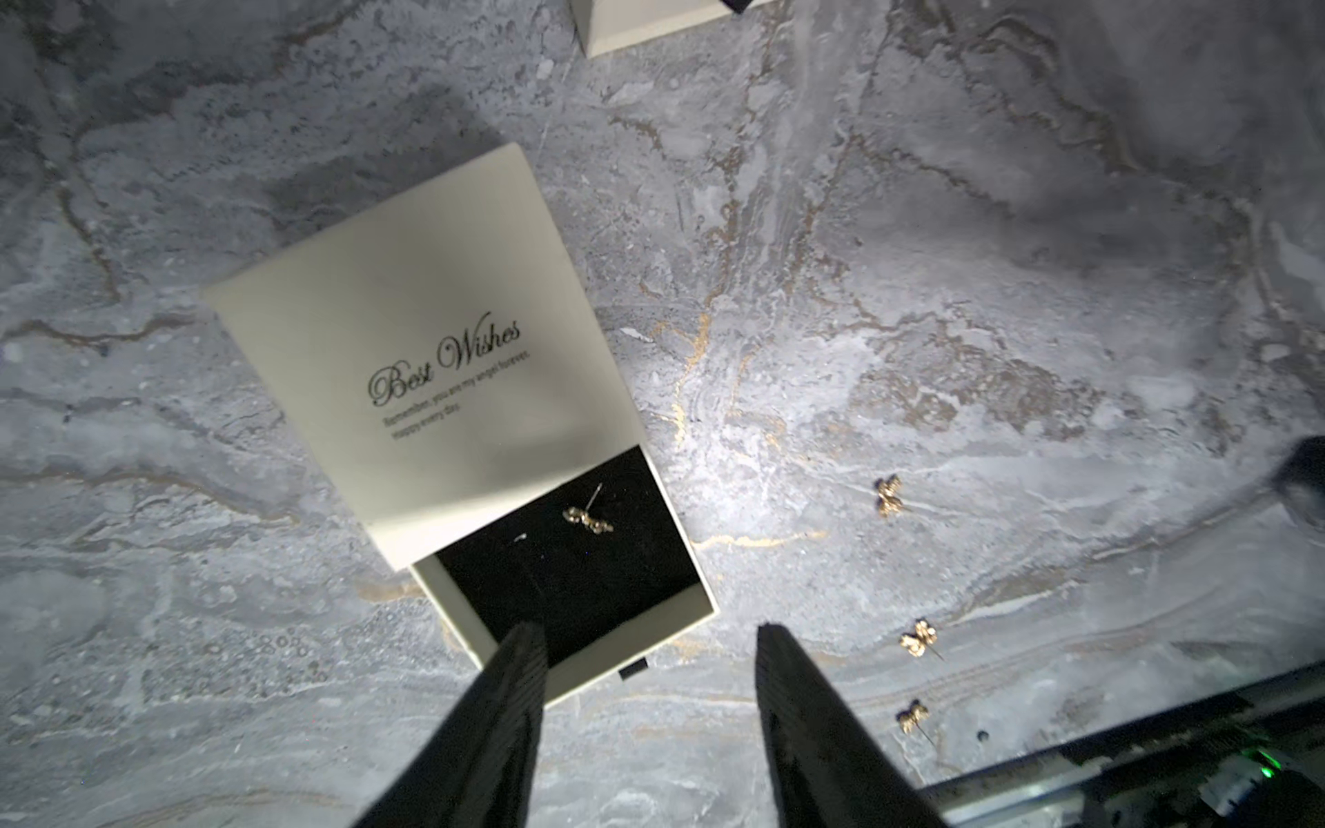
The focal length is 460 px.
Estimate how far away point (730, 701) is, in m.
0.20
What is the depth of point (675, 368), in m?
0.17
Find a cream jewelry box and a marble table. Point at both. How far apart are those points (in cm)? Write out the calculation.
Cream jewelry box: pixel (430, 339), depth ≈ 11.5 cm
Marble table: pixel (1004, 287), depth ≈ 18.2 cm
Difference across the image ≈ 19.6 cm
Depth difference = 18.2 − 11.5 = 6.7 cm
Total distance = √(difference across the image² + depth difference²) = √(19.6² + 6.7²) = 20.7 cm
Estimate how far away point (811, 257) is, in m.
0.17
